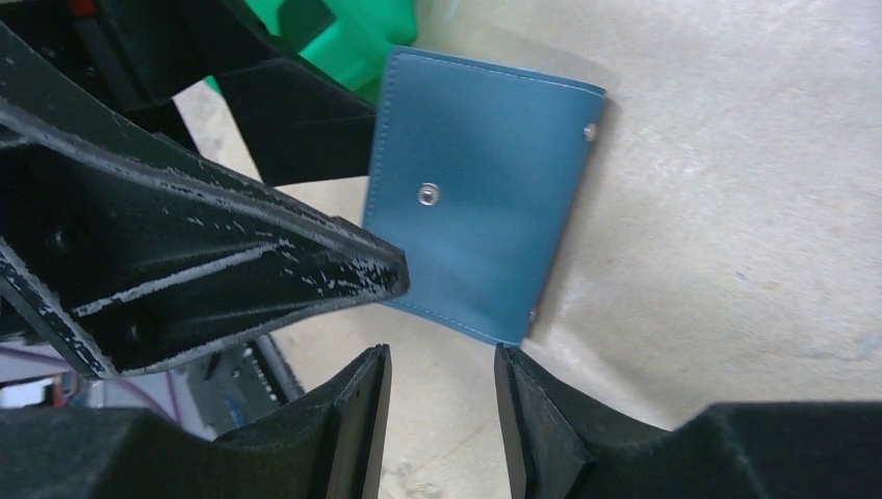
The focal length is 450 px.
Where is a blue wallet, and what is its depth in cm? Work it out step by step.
Position in the image: (485, 134)
Edges: (442, 324), (499, 66)
Size in pixels = √((499 − 442)² + (324 − 66)²) = 264 px
True size ≈ 10.5 cm
Depth = focal length × true size ÷ size in pixels = 450 × 10.5 ÷ 264 = 17.9 cm
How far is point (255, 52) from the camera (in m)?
0.173
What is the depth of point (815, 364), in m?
0.126
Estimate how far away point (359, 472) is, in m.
0.102
